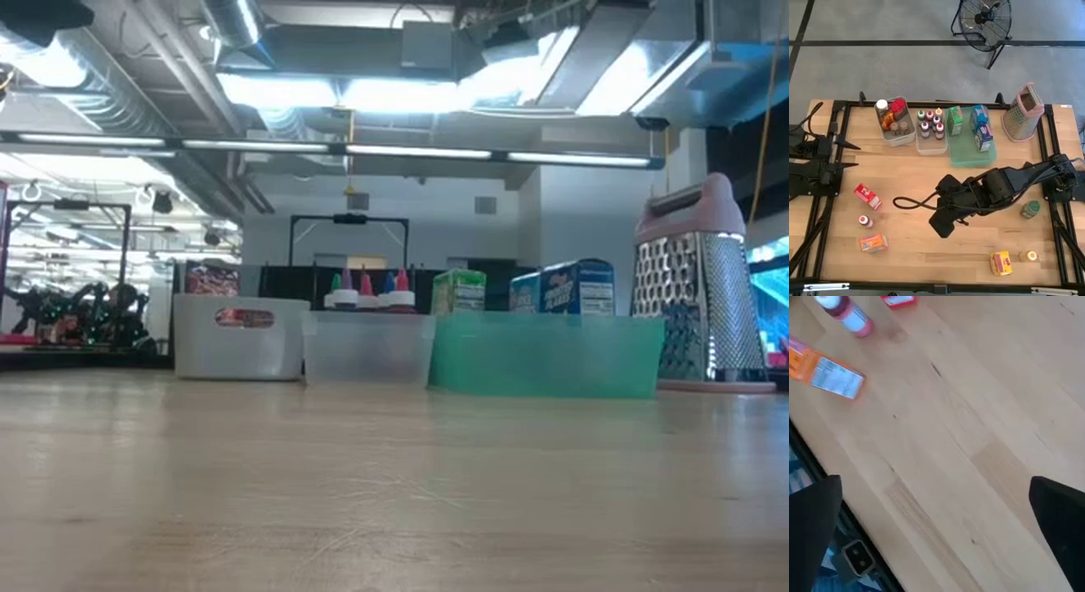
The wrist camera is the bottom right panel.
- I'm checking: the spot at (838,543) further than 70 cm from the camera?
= Nope.
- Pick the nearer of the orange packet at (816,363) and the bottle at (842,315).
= orange packet
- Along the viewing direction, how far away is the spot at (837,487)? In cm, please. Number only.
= 10.1
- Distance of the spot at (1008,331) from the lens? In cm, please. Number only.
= 35.1
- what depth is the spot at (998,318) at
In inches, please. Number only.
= 13.9
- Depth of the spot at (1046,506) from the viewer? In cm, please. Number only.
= 10.0
